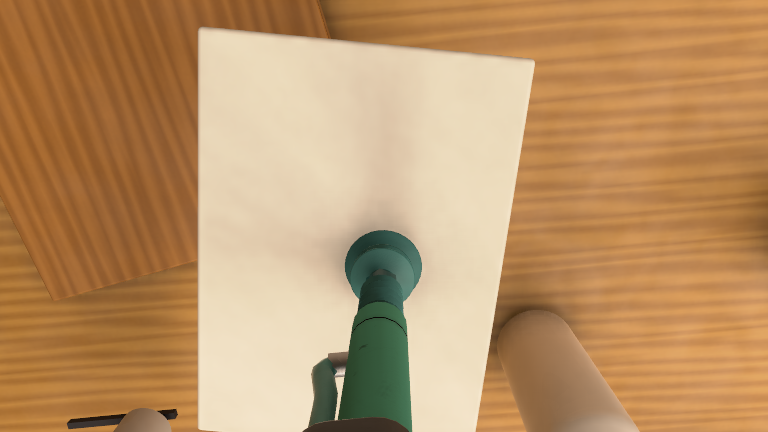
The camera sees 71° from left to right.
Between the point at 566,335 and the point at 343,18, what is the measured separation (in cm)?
27.1

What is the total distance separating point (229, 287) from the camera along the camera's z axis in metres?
0.233

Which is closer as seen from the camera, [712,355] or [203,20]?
[203,20]

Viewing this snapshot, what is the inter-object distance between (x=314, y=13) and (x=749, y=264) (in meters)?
0.371

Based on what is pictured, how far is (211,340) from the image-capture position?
0.240 m

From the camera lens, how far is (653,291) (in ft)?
1.379

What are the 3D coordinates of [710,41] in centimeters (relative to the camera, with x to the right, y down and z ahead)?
(22.3, -11.9, 37.0)

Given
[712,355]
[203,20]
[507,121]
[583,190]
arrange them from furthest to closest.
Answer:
[712,355] → [583,190] → [203,20] → [507,121]

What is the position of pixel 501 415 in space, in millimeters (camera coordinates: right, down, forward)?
(98, 167, 452)

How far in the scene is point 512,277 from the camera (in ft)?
1.373

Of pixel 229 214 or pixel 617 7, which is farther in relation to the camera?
pixel 617 7

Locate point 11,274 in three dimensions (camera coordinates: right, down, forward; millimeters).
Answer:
(-291, 46, 423)

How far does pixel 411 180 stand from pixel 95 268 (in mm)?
294

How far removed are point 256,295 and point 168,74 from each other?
0.203m

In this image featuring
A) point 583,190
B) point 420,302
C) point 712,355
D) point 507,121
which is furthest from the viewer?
point 712,355

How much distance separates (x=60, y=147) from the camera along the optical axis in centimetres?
37.7

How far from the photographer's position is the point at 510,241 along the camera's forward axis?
1.347 ft

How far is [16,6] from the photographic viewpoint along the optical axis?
13.85 inches

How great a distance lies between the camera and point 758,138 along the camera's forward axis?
38.7 centimetres

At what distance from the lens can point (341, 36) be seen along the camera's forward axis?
0.372 m

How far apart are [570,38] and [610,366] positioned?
0.259m

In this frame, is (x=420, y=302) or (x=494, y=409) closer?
(x=420, y=302)

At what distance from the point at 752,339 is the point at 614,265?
0.434ft
